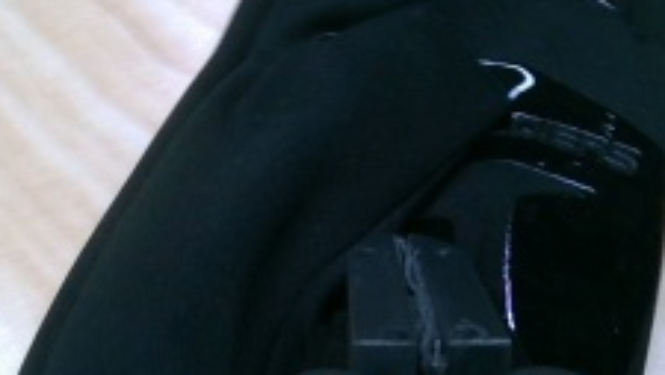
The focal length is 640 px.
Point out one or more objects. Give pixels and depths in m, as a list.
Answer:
- glove (314, 184): 0.110 m

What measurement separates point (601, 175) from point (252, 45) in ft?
0.253

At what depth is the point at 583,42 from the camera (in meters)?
0.140

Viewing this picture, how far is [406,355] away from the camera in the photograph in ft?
0.240

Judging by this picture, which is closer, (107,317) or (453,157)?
(107,317)

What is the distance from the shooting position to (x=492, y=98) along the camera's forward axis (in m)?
0.128

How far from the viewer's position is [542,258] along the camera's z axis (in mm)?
102

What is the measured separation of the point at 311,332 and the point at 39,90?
92 mm

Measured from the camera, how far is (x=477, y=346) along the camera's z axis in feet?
0.237

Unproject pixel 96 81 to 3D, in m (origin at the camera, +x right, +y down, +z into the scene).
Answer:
(-0.053, -0.024, 0.148)

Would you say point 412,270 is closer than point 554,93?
Yes

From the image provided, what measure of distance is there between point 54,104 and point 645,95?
4.94 inches

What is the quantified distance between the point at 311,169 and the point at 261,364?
35mm

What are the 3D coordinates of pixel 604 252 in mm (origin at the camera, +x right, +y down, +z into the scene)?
(44, 11, 103)

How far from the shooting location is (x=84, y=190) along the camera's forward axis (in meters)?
0.134

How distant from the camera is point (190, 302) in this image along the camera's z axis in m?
0.094

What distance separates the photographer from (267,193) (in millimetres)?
105
